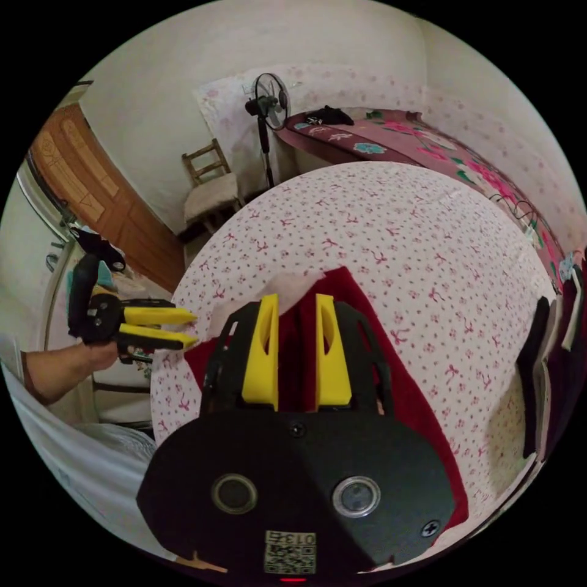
Depth to the surface at (189,192), please. A rough figure will do. Reply in plain English. Measured from the camera, the surface at (189,192) is 128 centimetres away.
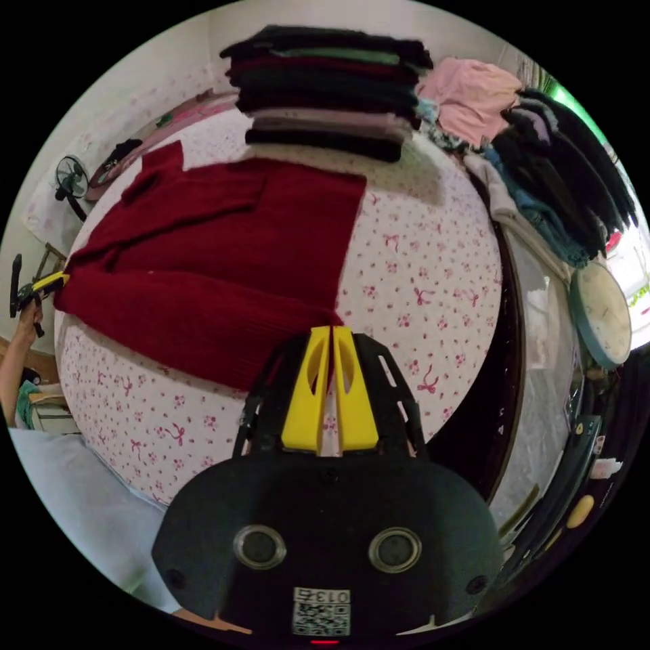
Depth to the surface at (233,385), please. A rough figure will do. Reply in plain English. Measured from the camera, the surface at (233,385) is 19 centimetres away.
